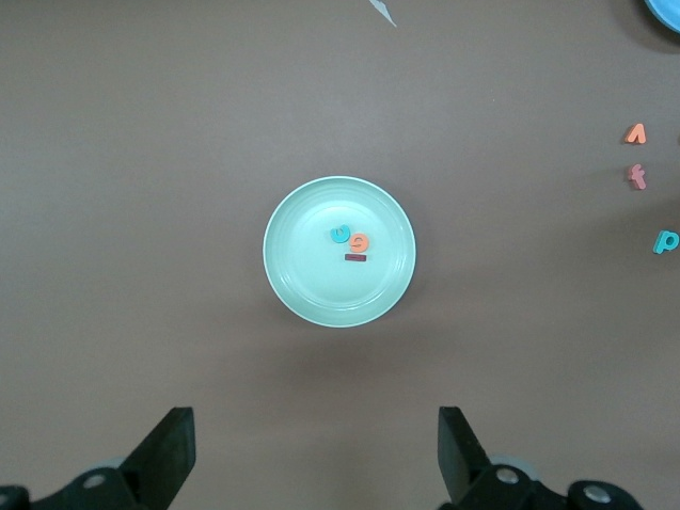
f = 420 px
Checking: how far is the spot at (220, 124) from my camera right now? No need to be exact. Around 21 inches.
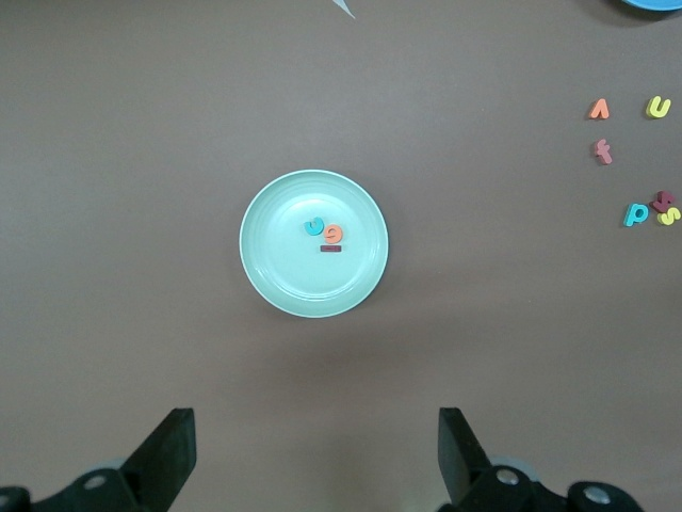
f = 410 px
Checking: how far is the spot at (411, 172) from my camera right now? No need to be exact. Around 22 inches.
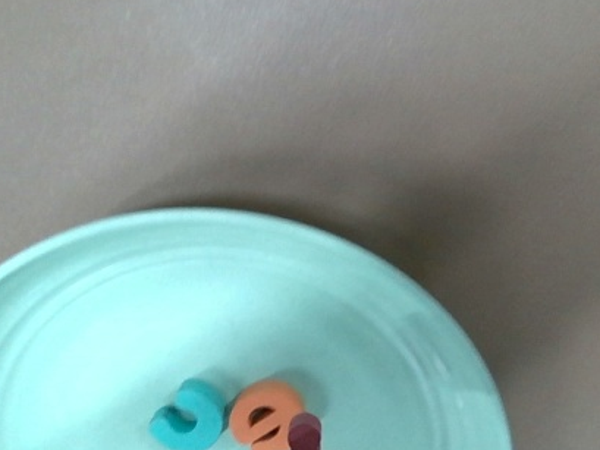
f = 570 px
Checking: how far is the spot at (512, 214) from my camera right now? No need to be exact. Around 7 inches.
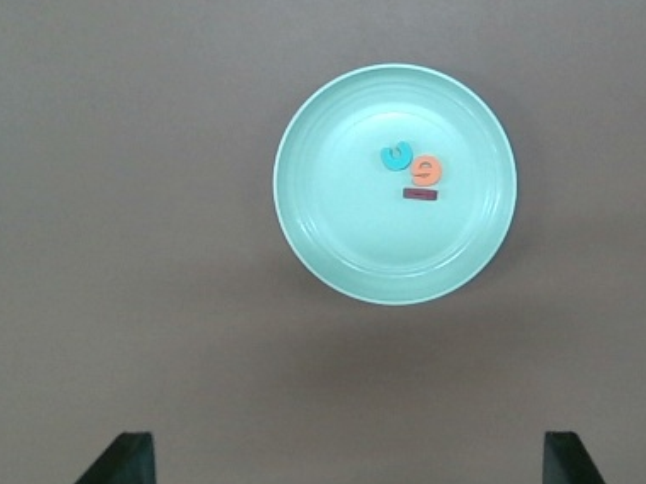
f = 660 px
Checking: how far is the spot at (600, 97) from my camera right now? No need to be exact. Around 20 inches.
